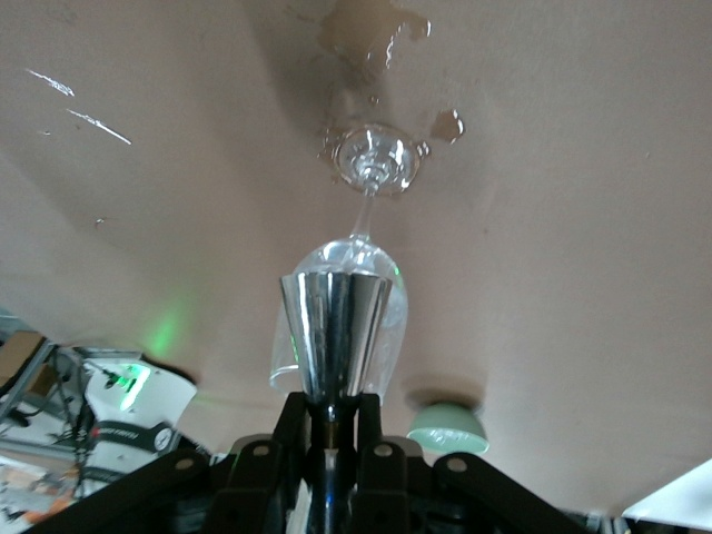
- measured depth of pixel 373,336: 14 centimetres
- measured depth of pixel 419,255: 43 centimetres
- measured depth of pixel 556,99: 28 centimetres
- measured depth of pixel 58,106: 36 centimetres
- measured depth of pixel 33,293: 66 centimetres
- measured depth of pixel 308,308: 14 centimetres
